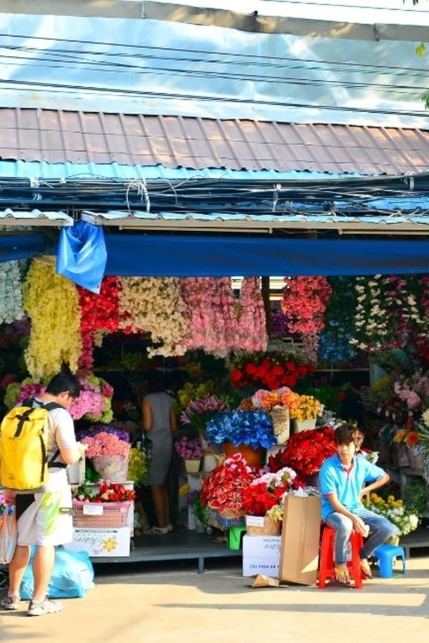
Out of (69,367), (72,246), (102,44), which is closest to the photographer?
(72,246)

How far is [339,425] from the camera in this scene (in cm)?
995

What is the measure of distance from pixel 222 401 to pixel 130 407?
4.22ft

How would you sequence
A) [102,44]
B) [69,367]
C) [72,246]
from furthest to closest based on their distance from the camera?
[102,44]
[69,367]
[72,246]

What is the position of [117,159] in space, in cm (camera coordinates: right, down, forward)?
(-102, -170, 1080)

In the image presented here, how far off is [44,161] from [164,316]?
2084mm

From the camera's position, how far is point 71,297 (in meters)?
9.05

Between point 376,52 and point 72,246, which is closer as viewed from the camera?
point 72,246

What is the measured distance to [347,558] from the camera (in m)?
8.64

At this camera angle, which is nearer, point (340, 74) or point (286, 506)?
point (286, 506)

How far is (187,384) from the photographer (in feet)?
36.3

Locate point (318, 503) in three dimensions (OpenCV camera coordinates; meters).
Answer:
(0.90, 1.57, 8.85)

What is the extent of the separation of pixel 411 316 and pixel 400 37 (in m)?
2.72

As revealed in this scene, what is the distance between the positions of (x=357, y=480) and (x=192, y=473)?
266cm

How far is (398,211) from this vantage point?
28.8 feet

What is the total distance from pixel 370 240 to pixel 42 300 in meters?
3.01

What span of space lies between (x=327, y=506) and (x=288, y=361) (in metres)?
2.14

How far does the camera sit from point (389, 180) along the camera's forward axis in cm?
898

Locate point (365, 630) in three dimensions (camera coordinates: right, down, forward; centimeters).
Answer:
(108, 221, 731)

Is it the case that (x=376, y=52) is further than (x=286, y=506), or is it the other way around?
(x=376, y=52)

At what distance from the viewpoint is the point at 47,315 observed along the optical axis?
29.3 ft

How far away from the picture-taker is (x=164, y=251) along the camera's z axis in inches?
350

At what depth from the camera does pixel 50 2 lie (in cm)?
875
